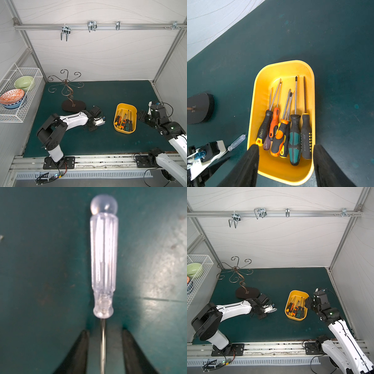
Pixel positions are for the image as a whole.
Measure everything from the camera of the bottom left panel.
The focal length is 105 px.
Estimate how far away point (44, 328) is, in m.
0.102
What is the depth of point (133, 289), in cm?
8.4
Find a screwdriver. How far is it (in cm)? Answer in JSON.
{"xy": [104, 254], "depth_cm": 7.0}
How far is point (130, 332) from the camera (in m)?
0.094
